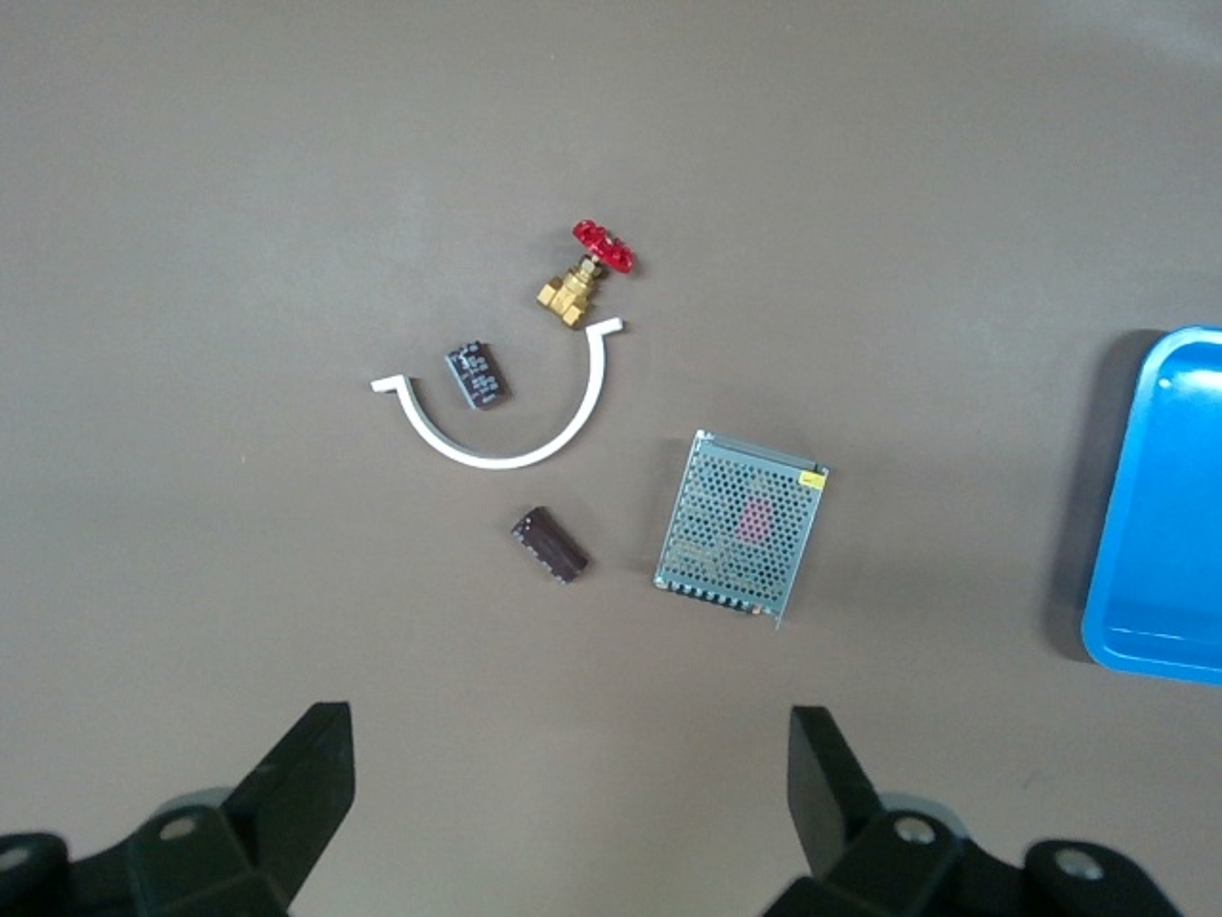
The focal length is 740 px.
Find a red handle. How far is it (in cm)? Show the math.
Position in the image: (608, 249)
Edge pixels: (577, 224), (631, 266)
Span in the image = √((631 − 577)² + (266 − 224)²) = 68 px
Actual span ≈ 4.9 cm
Depth = focal length × actual span / span in the image = 740 × 4.9 / 68 = 53.3 cm
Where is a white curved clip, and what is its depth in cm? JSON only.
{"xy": [596, 333], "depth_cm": 55.9}
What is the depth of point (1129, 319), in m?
0.56
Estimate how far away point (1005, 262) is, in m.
0.56
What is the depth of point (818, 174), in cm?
55.4
